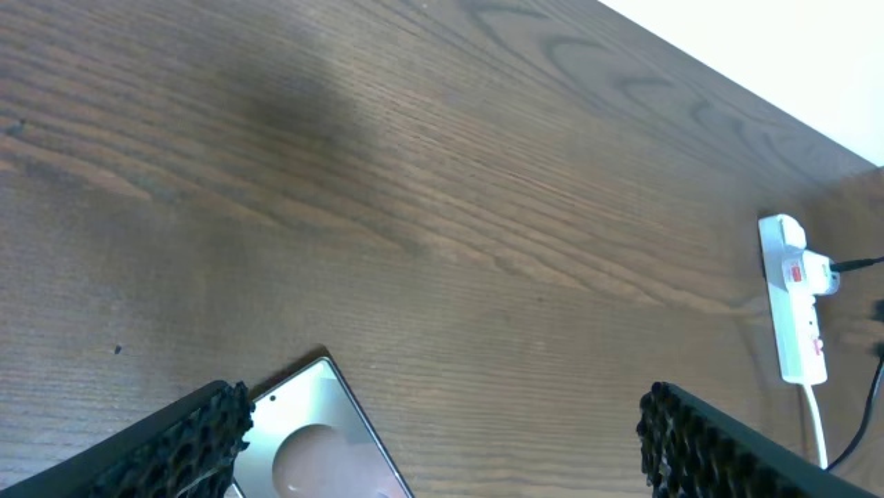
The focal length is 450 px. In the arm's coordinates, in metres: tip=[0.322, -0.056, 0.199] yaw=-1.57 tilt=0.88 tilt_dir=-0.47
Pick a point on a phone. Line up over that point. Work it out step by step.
Phone: at (314, 455)
Going straight down, the gripper lands at: (279, 393)
Offset right in the picture ~ 0.025 m
Offset up in the picture ~ -0.036 m
Picture right, in the arm's axes = (cos(yaw), sin(yaw)) = (cos(-1.57), sin(-1.57)) = (0.001, -1.000)
Picture up, in the arm's axes = (-sin(yaw), cos(yaw)) = (1.000, 0.001)
Move = offset right * picture right + offset up * picture up = 0.025 * (0.001, -1.000) + (-0.036) * (1.000, 0.001) = (-0.036, -0.025) m
Goal = tip + move = (0.322, -0.056) + (-0.036, -0.025) = (0.286, -0.081) m
Distance to move = sqrt((-0.036)**2 + (-0.025)**2) = 0.044 m
Lined up already (within 0.02 m)? 0.044 >= 0.02, so no
